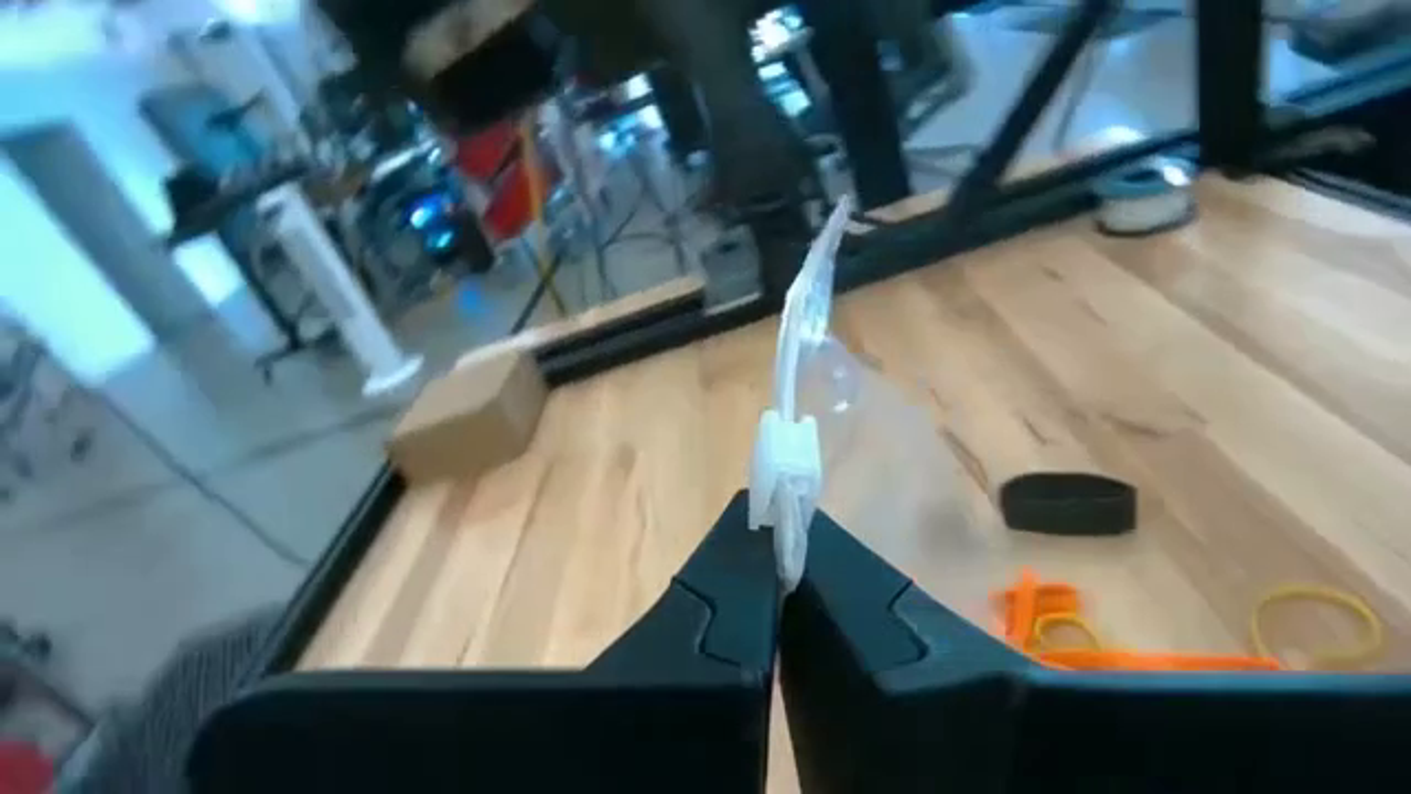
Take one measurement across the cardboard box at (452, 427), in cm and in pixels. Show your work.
True span: about 14.2 cm
Opposite edges: (389, 456), (546, 386)
Span in the image = sqrt((546 - 389)^2 + (456 - 386)^2) = 172 px
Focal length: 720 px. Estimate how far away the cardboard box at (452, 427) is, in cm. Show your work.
Distance = focal length * true span / span in the image = 720 * 14.2 / 172 = 59.4 cm
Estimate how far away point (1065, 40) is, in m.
0.523
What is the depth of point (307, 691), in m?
0.034
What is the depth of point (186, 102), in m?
3.344
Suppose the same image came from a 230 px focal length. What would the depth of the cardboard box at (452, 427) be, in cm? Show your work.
Distance = focal length * true span / span in the image = 230 * 14.2 / 172 = 19.0 cm
